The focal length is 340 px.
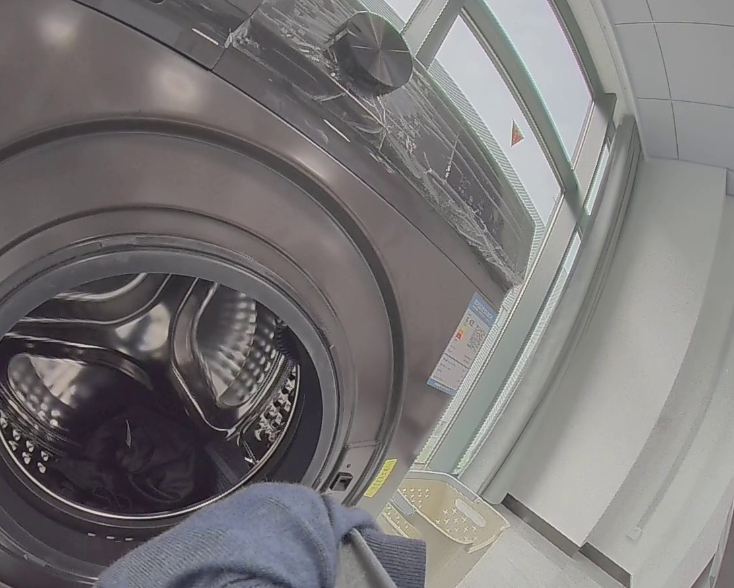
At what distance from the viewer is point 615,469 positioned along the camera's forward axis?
1711 mm

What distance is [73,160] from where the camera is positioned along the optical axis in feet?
0.472

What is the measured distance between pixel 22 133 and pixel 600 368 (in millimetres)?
2571

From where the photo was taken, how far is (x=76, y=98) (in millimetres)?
132

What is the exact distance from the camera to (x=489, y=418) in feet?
6.364

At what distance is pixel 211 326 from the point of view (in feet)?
1.607

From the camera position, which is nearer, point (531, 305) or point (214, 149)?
point (214, 149)

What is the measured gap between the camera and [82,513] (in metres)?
0.222

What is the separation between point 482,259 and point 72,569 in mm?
488

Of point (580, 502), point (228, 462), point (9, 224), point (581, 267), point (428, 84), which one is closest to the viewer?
point (9, 224)

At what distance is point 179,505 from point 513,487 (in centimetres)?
232.9

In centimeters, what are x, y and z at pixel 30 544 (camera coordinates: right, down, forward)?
(-26.3, 19.4, 14.4)

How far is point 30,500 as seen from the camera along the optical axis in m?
0.177

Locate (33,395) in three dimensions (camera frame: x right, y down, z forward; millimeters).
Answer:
(-475, 132, 337)

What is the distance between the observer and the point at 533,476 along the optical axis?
6.455ft

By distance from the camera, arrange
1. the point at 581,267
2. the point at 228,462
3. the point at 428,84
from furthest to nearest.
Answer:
the point at 581,267
the point at 228,462
the point at 428,84

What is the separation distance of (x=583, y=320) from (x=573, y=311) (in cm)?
13.4

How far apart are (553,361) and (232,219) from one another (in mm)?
2179

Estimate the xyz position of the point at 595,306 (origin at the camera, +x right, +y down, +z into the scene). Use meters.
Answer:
(1.524, 0.044, 2.125)

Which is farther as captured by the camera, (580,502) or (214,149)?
(580,502)

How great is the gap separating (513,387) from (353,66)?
212.9 cm

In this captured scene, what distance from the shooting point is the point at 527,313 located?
1980mm
